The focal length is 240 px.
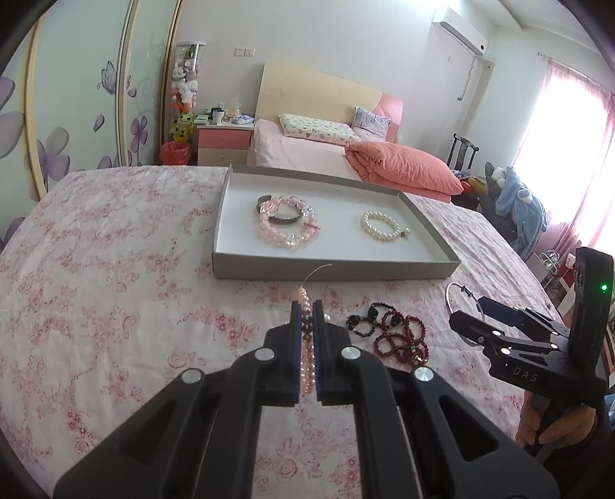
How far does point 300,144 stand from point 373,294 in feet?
5.00

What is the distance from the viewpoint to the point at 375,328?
221 mm

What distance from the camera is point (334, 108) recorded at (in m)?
1.96

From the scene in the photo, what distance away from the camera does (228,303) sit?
204mm

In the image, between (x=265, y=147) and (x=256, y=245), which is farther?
(x=265, y=147)

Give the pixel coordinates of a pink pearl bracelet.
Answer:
[306,326]

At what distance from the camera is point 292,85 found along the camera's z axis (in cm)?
173.2

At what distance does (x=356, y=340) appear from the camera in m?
0.21

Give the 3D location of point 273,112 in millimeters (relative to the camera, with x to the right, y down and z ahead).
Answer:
(-296, -1250, 1860)

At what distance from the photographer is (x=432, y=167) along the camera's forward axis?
1264 mm

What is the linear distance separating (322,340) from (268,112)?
220.3 centimetres

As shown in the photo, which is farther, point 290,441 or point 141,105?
point 141,105

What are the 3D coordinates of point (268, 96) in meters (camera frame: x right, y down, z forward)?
(-0.341, -1.365, 1.746)

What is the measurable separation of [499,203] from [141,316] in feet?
7.60

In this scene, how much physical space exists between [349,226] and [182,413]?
0.33 meters

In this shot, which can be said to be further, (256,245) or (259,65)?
(259,65)

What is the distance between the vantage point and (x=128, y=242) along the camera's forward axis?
0.720 feet

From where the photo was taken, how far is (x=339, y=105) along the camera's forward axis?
1945 mm
